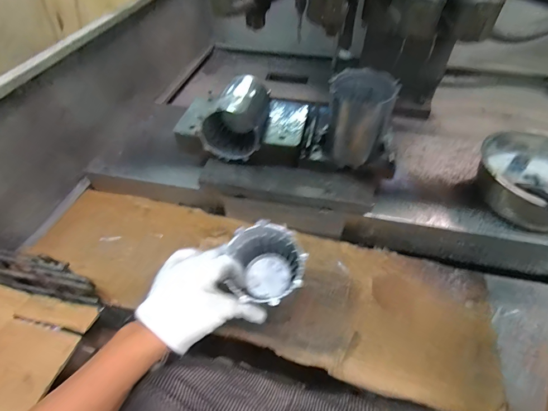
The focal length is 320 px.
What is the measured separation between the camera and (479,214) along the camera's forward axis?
1.735ft

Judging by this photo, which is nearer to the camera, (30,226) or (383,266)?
(383,266)

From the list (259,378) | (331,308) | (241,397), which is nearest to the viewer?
(331,308)

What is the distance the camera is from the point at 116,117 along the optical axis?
795mm

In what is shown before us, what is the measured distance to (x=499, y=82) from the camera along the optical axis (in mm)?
1074

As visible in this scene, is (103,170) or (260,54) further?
(260,54)

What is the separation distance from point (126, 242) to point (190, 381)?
30.9 cm

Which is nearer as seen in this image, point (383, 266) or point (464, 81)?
point (383, 266)

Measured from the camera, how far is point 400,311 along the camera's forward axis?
0.465m

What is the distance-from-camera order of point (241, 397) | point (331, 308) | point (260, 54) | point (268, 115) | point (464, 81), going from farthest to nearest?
point (260, 54)
point (464, 81)
point (241, 397)
point (268, 115)
point (331, 308)

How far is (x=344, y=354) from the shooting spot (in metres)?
0.429

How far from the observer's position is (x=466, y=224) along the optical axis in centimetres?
51.8

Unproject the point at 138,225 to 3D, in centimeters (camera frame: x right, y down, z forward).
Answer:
(-24.9, 3.6, 58.9)

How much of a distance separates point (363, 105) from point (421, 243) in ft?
0.860

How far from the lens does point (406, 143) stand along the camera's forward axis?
66.7 centimetres

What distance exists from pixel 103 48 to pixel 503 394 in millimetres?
929

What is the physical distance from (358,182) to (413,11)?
0.311m

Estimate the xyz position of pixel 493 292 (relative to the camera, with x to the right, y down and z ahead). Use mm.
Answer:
(341, 135, 497)

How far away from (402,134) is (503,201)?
0.842 feet

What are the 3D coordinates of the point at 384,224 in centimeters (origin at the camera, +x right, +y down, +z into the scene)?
(18.9, 3.3, 54.6)

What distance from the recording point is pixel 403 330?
1.464 feet

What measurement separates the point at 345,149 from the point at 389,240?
0.182 metres

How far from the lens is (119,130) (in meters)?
0.818
